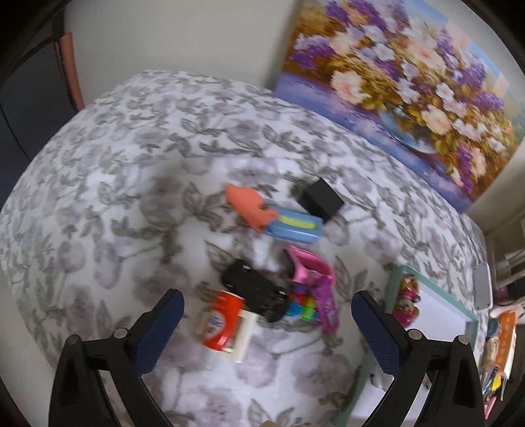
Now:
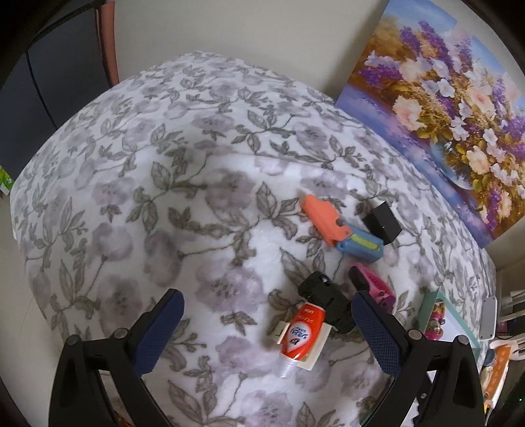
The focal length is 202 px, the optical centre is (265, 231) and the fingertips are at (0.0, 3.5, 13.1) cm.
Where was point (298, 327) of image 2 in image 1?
[211, 315]
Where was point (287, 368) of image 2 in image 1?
[212, 360]
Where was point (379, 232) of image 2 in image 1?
[317, 210]
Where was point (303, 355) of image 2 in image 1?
[223, 345]
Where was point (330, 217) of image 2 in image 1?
[252, 203]
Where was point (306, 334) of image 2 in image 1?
[220, 322]
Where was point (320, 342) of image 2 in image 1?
[245, 331]
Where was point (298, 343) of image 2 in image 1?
[214, 332]
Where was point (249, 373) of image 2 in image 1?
[186, 367]
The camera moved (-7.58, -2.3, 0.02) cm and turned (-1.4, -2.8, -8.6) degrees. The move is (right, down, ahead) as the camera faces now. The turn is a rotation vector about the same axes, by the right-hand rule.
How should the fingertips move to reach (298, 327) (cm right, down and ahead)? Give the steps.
Match in image 1: (211, 315)
Lens distortion: too large to triangulate
Depth: about 16.2 cm
Right of the camera: about 2.9 cm
Down from the camera: about 8.4 cm
Offset = (right, down, depth) - fingertips = (2.9, 8.4, 16.2) - (0.0, 3.5, 13.1) = (2.9, 4.9, 3.1) cm
Would closing now pinch that exact spot? no
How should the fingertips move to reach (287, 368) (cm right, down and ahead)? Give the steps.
Match in image 1: (212, 360)
Lens distortion: too large to triangulate
Depth: about 14.7 cm
Right of the camera: about 1.9 cm
Down from the camera: about 12.0 cm
Offset = (right, down, depth) - fingertips = (1.9, 12.0, 14.7) - (0.0, 3.5, 13.1) = (1.9, 8.5, 1.6) cm
Would closing now pinch that exact spot? no
